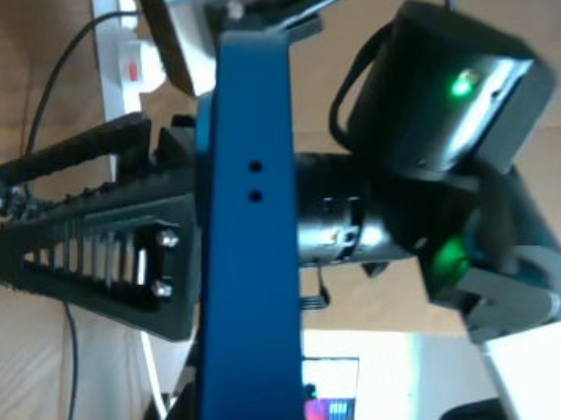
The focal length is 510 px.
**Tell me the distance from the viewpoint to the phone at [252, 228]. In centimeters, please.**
7.6

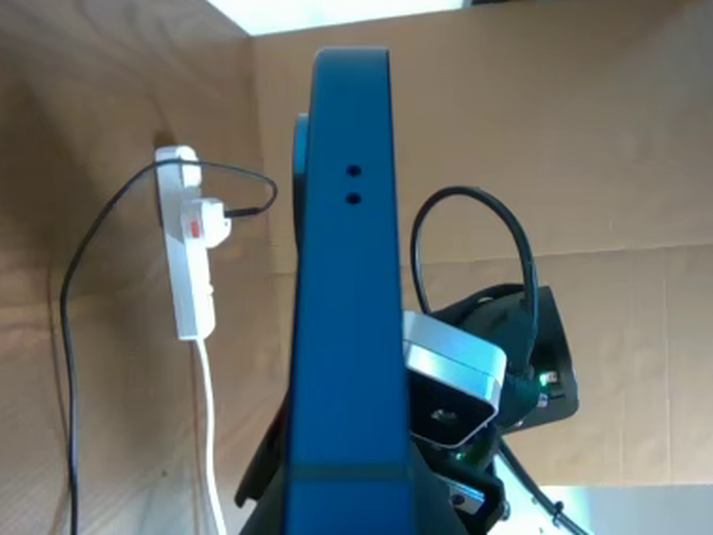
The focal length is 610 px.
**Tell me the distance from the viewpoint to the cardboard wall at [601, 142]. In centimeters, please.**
95.9

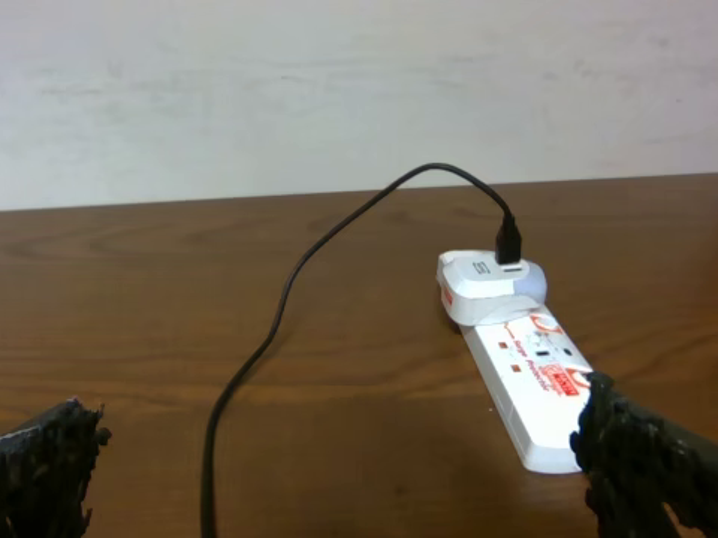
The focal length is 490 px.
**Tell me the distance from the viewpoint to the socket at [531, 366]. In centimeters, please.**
31.4

